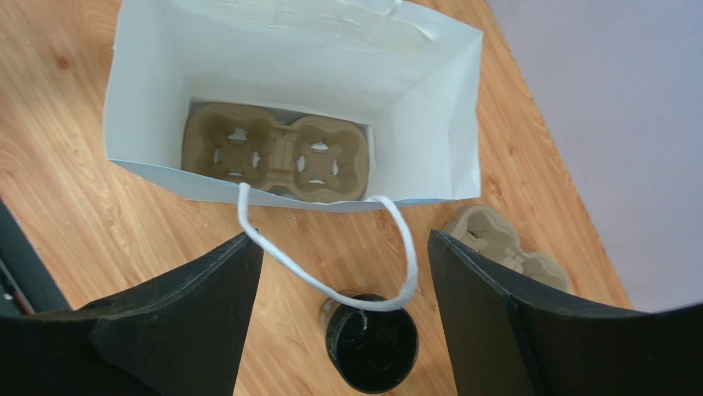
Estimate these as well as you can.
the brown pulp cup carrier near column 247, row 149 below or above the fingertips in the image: Above.
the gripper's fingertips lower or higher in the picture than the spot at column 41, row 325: Higher.
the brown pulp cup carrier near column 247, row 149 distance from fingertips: 32.9 centimeters.
